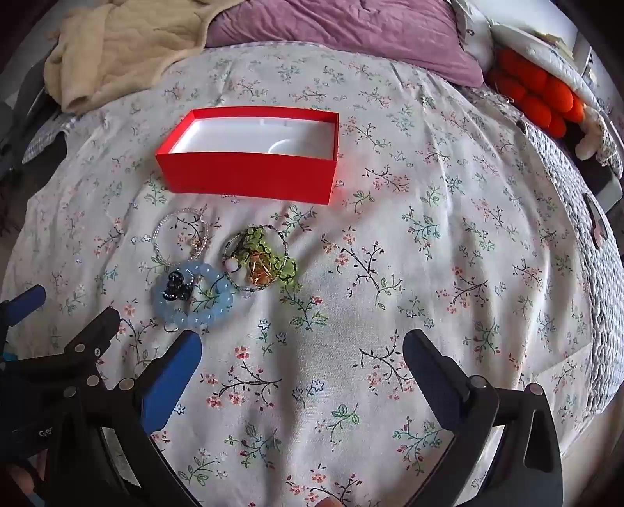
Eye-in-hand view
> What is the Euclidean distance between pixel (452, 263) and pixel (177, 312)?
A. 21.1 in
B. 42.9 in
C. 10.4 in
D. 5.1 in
C
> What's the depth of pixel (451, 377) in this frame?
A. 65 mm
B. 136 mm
A
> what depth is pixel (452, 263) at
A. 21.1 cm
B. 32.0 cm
A
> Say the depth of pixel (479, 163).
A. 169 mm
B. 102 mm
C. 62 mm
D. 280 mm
D
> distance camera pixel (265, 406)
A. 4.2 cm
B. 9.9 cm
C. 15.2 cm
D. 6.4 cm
C
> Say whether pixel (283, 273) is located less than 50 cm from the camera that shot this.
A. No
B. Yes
B
